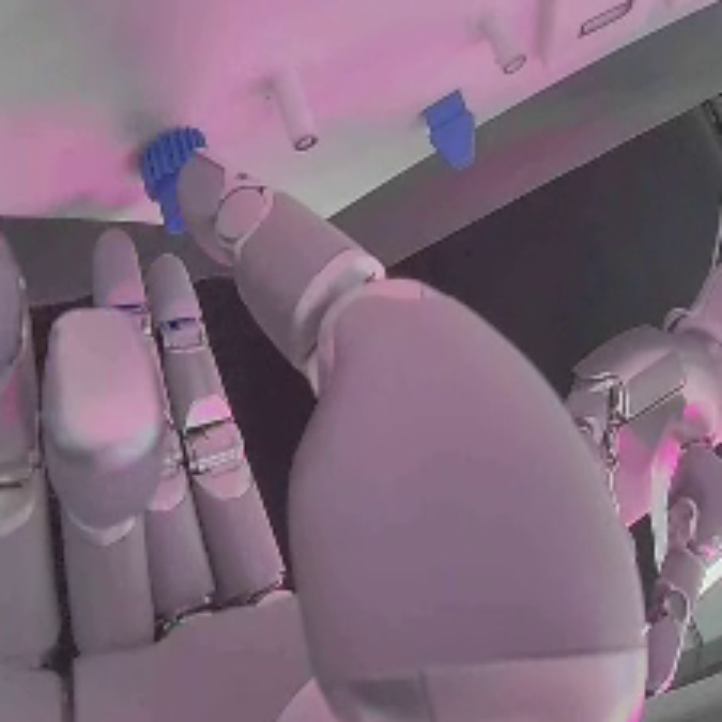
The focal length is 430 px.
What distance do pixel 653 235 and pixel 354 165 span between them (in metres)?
0.63

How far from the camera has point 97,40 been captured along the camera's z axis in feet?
0.23

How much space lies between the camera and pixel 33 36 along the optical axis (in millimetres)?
60

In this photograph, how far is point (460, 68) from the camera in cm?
16.8

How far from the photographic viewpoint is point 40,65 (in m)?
0.07

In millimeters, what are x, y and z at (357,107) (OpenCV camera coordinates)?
(0, -81, 162)

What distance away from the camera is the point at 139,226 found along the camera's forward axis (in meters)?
0.16

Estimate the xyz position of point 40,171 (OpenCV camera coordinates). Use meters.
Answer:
(-0.090, -0.044, 0.095)

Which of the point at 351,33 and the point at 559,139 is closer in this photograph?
the point at 351,33

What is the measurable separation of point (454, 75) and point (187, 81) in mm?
119

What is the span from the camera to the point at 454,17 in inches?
5.11

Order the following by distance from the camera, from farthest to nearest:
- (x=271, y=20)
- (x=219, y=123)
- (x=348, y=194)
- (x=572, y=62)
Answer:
(x=348, y=194), (x=572, y=62), (x=219, y=123), (x=271, y=20)

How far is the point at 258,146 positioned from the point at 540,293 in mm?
604

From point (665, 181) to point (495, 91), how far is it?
2.021 ft

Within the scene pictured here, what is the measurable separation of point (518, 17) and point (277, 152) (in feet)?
0.35

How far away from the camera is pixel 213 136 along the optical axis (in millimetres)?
131

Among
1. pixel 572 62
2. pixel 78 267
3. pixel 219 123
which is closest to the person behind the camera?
pixel 219 123

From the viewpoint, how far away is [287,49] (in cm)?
10.9

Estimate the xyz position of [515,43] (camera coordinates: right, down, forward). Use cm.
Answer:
(5.8, -9.0, 13.6)

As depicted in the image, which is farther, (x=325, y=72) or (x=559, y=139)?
(x=559, y=139)

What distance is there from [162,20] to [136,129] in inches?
1.45

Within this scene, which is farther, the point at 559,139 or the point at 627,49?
the point at 559,139

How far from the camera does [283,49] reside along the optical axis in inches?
4.28
